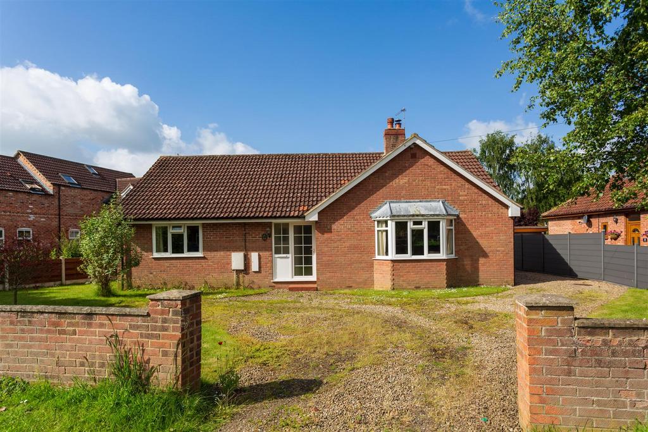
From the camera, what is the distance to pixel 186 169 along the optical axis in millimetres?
17406

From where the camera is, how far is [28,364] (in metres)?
4.96

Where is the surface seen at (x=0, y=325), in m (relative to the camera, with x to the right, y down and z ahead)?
(-4.47, 1.52, 5.07)

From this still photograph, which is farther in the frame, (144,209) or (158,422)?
(144,209)

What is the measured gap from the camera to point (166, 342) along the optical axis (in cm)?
448

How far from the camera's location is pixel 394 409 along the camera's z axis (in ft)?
14.5

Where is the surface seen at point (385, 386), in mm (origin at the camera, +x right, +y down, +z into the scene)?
(840, 2341, 5031)

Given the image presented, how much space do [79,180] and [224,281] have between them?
21700 mm

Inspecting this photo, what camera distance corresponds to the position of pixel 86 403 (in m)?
4.34

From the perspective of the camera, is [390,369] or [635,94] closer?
[390,369]

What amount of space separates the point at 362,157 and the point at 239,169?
5820 millimetres

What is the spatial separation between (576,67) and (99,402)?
15632 millimetres

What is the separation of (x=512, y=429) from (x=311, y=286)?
10.6 m

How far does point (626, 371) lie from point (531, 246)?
17427 mm

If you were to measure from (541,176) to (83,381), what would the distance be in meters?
14.2

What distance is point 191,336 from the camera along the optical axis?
4.63 metres

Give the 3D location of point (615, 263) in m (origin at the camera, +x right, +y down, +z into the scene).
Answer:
(11.19, 1.82, 14.05)

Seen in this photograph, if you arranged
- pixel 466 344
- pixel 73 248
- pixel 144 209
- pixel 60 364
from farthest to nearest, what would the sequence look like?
1. pixel 73 248
2. pixel 144 209
3. pixel 466 344
4. pixel 60 364

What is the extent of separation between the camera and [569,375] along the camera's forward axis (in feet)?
11.9

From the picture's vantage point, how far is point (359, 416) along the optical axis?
14.0ft

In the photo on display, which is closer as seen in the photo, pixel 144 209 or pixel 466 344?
pixel 466 344

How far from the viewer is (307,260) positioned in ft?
47.9

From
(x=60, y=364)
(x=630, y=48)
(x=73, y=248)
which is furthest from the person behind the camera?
(x=73, y=248)
